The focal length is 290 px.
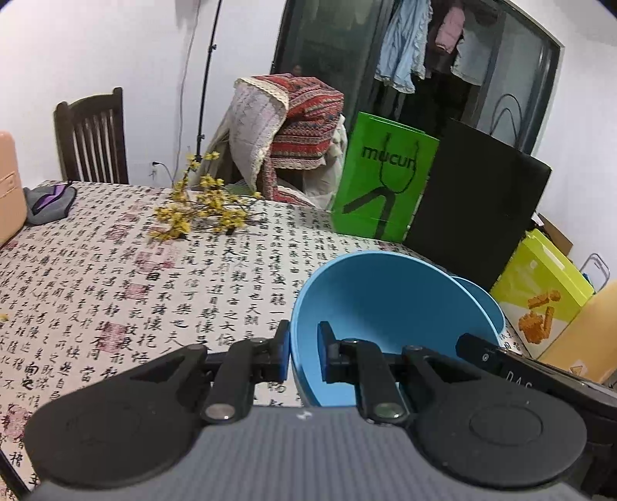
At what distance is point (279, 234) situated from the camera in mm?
616

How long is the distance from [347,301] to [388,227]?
50.3 cm

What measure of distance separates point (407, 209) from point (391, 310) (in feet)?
1.585

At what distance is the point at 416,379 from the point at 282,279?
43.0cm

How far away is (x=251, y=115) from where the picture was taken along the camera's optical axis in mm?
984

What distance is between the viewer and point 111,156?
37.97 inches

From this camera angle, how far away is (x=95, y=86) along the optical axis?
2.465 ft

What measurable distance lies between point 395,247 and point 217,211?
41.8cm

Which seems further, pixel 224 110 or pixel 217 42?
pixel 224 110

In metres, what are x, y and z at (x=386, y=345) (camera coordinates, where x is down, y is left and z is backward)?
(0.072, -0.066, -0.220)

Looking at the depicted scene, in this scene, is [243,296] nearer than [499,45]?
Yes

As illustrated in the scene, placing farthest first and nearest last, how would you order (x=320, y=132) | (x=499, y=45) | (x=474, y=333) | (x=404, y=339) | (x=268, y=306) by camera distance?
1. (x=499, y=45)
2. (x=320, y=132)
3. (x=268, y=306)
4. (x=404, y=339)
5. (x=474, y=333)

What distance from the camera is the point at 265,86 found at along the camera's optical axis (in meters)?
0.994

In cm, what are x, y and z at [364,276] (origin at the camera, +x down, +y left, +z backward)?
(1.4, -4.4, -21.1)

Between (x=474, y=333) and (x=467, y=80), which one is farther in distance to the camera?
(x=467, y=80)

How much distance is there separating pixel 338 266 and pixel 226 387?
0.441ft

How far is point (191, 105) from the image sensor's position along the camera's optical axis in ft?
4.977

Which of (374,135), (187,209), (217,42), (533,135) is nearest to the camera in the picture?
(374,135)

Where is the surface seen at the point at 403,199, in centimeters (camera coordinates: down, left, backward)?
(-13.1, -22.3, -62.9)

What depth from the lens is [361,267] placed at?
0.207 m

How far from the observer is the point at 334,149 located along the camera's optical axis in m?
1.157

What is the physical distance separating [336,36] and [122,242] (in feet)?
6.372

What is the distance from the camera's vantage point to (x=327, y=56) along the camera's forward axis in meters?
1.662
